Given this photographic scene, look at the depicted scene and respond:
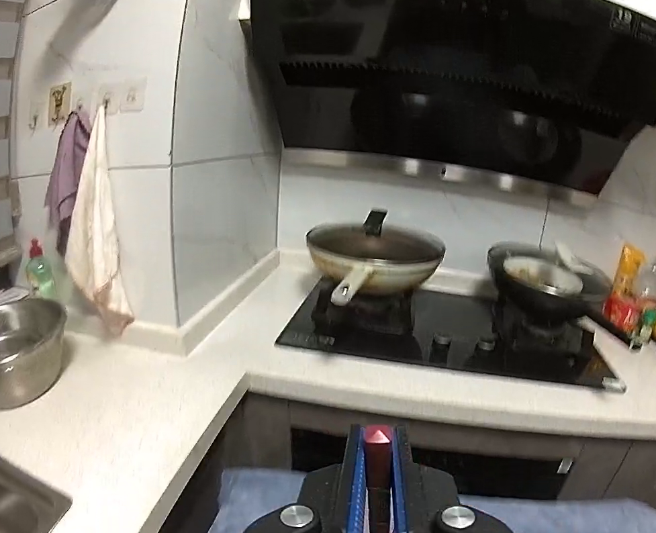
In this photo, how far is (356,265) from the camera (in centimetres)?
83.6

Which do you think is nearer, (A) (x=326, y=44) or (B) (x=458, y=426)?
(B) (x=458, y=426)

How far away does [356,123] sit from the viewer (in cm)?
102.5

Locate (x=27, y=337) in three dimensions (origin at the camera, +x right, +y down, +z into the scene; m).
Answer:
(-0.614, 0.114, 0.666)

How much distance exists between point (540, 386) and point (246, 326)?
0.64 m

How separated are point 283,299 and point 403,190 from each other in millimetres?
463

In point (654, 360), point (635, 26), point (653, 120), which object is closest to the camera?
point (635, 26)

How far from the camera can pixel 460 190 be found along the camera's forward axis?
3.725 feet

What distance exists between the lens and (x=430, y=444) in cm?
71.5

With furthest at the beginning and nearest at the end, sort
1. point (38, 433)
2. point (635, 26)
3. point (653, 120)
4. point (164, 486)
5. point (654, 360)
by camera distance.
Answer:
point (654, 360), point (653, 120), point (635, 26), point (38, 433), point (164, 486)

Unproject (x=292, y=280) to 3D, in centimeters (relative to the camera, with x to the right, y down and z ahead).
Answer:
(-10.2, 3.8, 118.6)

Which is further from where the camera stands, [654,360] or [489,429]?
[654,360]

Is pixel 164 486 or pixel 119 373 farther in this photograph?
pixel 119 373

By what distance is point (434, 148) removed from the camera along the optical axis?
102.5cm

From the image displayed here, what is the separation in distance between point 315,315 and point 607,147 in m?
0.85

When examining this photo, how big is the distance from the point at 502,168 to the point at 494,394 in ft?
2.02

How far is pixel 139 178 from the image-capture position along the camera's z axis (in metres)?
0.68

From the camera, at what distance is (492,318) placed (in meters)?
1.01

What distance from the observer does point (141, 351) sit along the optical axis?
770 mm

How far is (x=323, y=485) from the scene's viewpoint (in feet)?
0.29

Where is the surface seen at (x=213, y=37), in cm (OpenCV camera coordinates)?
(-23.1, -44.8, 69.5)

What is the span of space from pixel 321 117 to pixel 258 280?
0.47 meters

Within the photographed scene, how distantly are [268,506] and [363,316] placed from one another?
525 mm
